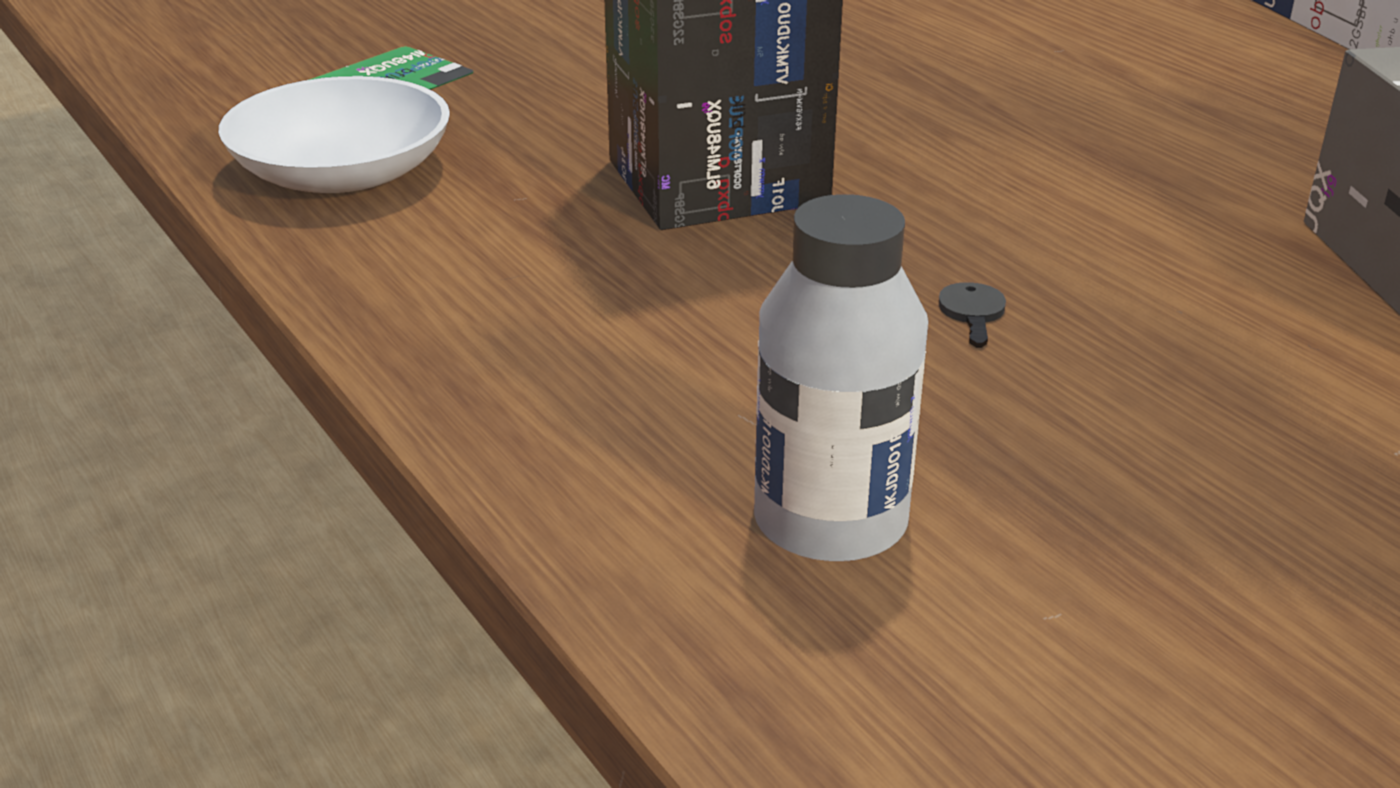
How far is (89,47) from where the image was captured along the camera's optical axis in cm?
79.6

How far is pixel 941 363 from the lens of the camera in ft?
1.77

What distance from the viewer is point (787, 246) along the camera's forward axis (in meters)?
0.61

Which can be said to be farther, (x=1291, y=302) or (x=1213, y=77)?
(x=1213, y=77)

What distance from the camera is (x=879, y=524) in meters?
0.45

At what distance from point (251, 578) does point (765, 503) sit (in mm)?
1134

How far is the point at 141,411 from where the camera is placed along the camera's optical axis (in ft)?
5.65

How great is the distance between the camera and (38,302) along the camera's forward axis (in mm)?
1926

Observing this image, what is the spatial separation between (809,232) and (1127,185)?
0.30 metres

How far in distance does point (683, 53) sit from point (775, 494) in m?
0.21

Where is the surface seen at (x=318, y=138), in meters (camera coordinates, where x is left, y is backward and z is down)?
(0.172, -0.689, -0.115)

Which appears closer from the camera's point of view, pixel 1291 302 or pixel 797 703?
pixel 797 703

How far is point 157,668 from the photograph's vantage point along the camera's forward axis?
1.38 metres

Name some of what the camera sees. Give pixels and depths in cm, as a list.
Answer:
- bottle (839,384): 41.5 cm
- bowl (335,132): 69.3 cm

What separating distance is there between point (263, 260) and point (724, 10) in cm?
20.5

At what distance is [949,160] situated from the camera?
68.2 centimetres

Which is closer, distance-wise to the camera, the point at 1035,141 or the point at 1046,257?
the point at 1046,257

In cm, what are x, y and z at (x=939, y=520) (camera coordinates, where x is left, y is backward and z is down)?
(-7.3, -46.5, 3.9)
